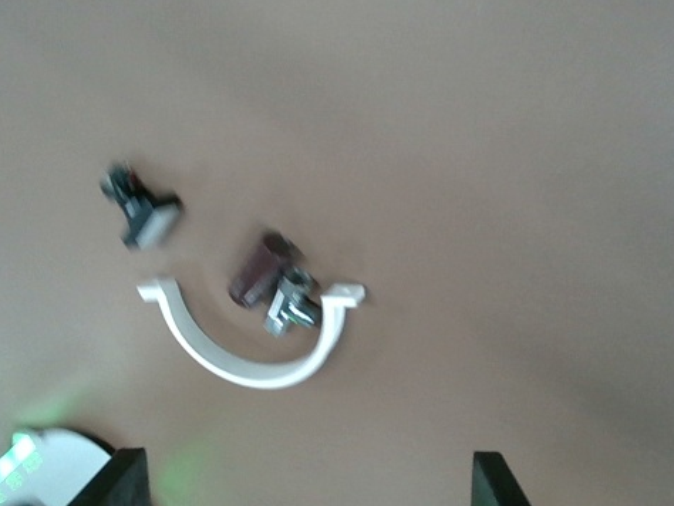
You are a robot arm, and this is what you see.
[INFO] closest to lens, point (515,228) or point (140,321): Point (515,228)
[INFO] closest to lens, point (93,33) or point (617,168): Point (617,168)
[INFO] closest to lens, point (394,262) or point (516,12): Point (516,12)
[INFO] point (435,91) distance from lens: 35.9 centimeters
